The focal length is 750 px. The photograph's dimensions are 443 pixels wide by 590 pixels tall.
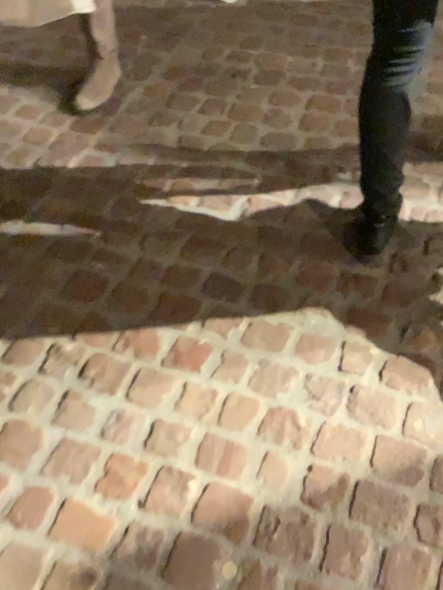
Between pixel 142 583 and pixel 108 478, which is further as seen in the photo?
pixel 108 478

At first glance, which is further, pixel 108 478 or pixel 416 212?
pixel 416 212

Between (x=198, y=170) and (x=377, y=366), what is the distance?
2.72 feet

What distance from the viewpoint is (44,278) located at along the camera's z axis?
1.84m

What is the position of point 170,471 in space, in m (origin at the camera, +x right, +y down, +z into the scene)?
(-0.10, 0.34, 1.45)

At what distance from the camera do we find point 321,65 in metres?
2.51

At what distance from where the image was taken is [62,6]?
183cm

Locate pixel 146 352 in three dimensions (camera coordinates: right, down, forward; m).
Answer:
(-0.17, 0.13, 1.66)

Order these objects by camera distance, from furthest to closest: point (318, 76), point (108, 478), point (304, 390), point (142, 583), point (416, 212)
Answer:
point (318, 76), point (416, 212), point (304, 390), point (108, 478), point (142, 583)

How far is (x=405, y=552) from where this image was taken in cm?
132

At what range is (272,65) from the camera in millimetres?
2519

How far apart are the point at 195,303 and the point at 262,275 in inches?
7.1

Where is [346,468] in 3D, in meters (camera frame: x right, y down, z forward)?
(0.24, 0.33, 1.44)

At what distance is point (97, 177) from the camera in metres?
2.12

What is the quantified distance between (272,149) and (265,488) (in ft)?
3.62

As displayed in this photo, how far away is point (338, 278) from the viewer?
1790mm

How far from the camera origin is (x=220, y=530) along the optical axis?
1358mm

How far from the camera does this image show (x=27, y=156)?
2.19 m

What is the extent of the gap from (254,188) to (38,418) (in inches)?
34.8

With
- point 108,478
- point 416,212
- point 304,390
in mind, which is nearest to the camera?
point 108,478

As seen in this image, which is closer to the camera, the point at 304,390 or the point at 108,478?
the point at 108,478

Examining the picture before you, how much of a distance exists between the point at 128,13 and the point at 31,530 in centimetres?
208

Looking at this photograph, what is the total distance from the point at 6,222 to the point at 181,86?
799 mm
